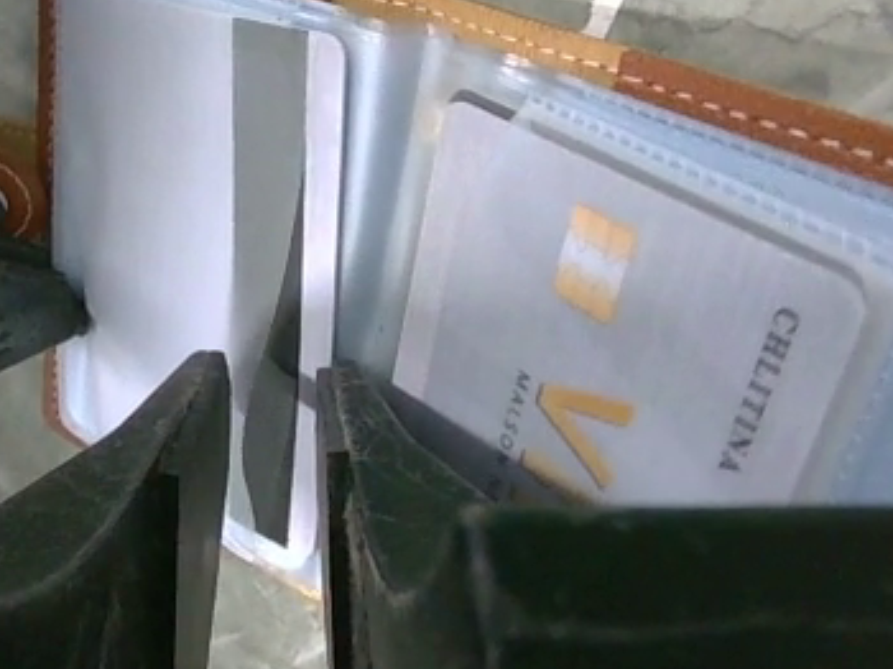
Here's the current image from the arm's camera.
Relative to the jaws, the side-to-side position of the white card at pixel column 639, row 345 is thirty-eight millimetres right.
